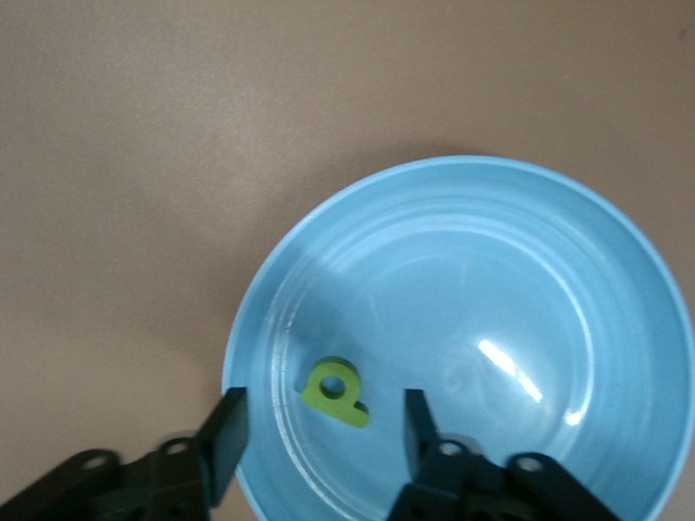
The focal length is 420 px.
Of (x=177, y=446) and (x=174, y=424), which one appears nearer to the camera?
(x=177, y=446)

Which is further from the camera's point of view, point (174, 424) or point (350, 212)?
point (174, 424)

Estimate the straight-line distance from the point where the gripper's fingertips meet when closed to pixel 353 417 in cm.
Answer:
3.0

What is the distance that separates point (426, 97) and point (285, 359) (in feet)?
0.44

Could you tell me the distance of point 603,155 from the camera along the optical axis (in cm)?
19.4

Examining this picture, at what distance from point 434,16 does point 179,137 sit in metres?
0.13

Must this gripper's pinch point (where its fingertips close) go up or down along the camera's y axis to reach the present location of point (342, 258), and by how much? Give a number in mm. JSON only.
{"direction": "up", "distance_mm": 65}

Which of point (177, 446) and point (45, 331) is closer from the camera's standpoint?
point (177, 446)

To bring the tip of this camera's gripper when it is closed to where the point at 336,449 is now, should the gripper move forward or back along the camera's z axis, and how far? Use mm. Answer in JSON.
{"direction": "forward", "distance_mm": 34}

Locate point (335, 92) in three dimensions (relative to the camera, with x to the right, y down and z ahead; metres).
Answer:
(-0.007, -0.077, 0.188)

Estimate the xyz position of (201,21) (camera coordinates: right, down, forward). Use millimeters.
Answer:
(-66, -107, 183)

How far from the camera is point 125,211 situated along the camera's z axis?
0.619 feet

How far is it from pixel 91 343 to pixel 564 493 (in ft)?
0.64

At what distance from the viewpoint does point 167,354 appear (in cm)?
19.5

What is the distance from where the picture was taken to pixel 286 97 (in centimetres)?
18.7

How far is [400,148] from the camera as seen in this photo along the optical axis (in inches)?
7.51

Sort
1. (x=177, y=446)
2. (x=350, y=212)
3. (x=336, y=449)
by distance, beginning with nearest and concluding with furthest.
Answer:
(x=177, y=446), (x=350, y=212), (x=336, y=449)

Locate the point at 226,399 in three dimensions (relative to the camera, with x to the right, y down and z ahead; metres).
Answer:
(-0.043, 0.047, 0.146)

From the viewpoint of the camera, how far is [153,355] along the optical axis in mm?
195

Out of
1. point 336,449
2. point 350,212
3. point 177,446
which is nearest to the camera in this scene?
point 177,446

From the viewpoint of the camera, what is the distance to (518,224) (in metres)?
0.18

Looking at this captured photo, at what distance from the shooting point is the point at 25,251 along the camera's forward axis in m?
0.19

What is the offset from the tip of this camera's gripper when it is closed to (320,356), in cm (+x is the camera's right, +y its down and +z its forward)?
(-0.4, -2.0, 2.9)

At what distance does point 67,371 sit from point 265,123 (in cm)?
14.7

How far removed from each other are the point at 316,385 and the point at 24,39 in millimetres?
197

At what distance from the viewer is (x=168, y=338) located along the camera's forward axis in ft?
0.64

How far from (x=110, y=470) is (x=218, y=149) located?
5.25 inches
